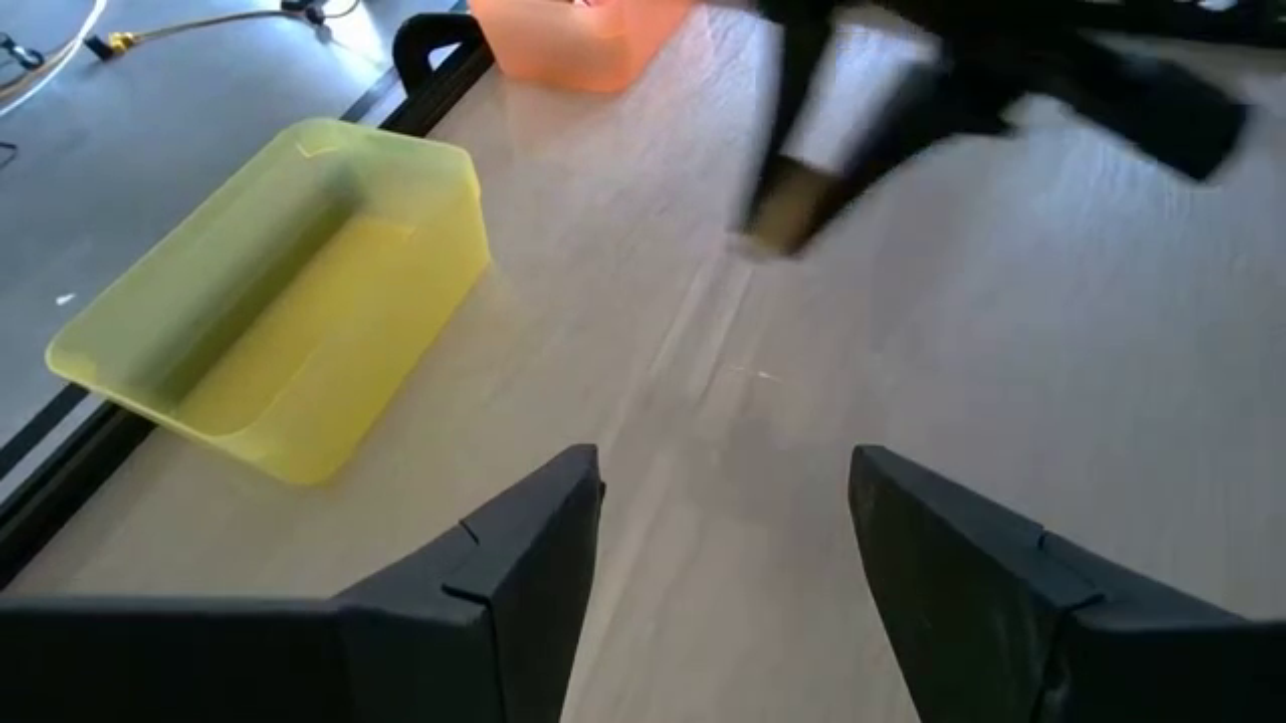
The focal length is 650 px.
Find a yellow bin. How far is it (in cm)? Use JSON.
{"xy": [256, 338], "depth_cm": 36.4}
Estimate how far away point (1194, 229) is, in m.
0.350
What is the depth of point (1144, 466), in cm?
27.9
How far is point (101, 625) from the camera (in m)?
0.036
